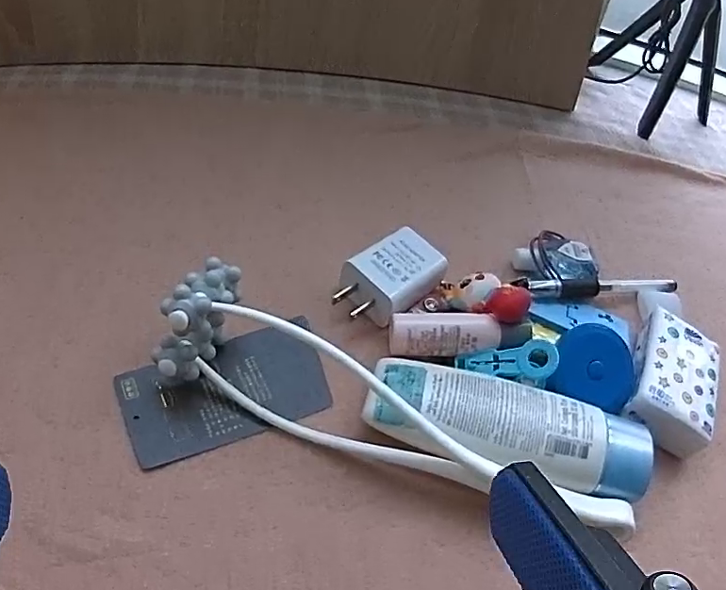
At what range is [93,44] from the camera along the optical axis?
401 millimetres

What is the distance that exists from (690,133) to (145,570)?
622 mm

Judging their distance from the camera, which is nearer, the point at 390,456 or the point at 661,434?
the point at 390,456

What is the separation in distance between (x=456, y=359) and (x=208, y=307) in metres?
0.124

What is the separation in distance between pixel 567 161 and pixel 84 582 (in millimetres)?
422

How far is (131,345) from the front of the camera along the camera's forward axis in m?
0.263

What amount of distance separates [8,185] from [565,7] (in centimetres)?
44.8

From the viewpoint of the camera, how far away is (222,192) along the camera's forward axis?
0.338 m

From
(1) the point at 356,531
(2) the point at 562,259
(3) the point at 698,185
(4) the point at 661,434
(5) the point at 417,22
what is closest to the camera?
(1) the point at 356,531

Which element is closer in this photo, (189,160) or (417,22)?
(189,160)

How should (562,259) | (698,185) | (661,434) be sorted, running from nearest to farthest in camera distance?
(661,434) < (562,259) < (698,185)

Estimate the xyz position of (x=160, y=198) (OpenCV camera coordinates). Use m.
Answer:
(-0.119, -0.058, 0.327)

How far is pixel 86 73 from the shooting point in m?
0.400

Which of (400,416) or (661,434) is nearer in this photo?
(400,416)

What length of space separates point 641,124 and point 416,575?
1.500 ft

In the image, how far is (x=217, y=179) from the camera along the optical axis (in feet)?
1.134

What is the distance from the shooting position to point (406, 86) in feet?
1.504

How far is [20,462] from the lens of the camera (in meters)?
0.214

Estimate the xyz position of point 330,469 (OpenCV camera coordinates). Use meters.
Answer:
(-0.013, 0.077, 0.247)

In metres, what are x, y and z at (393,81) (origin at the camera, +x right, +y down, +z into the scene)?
(0.030, -0.176, 0.460)

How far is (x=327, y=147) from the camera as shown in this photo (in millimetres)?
384

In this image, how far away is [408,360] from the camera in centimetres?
27.1

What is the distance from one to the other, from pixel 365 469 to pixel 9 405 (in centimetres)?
16.7
